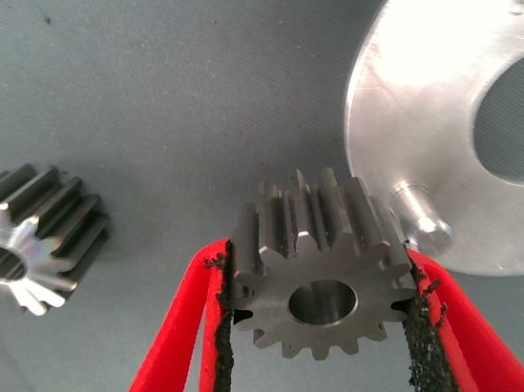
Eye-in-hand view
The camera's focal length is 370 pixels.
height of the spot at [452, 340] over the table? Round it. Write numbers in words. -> eight centimetres
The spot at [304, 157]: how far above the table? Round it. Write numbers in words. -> zero centimetres
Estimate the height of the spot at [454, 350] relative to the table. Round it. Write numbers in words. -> eight centimetres
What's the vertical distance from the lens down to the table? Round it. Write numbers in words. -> thirteen centimetres
